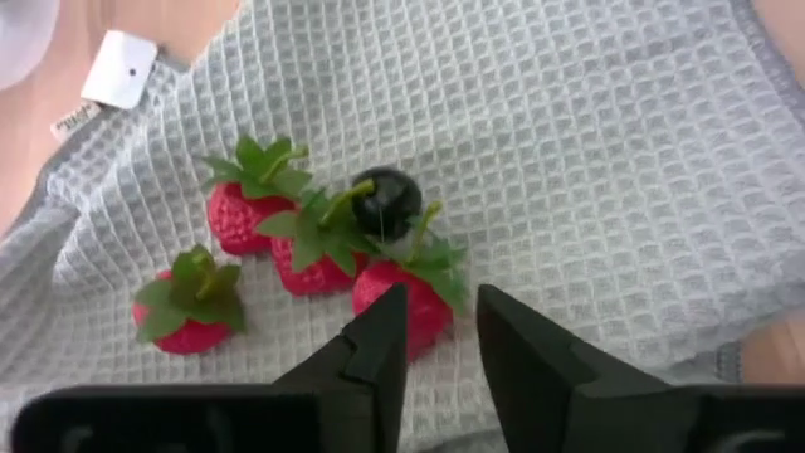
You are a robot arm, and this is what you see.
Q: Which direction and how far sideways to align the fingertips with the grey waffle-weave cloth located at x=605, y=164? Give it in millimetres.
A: Right 56mm
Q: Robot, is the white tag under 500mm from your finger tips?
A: Yes
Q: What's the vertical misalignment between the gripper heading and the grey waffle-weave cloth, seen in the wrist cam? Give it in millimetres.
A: Up 30mm
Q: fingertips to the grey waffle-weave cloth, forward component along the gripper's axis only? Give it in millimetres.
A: 37mm
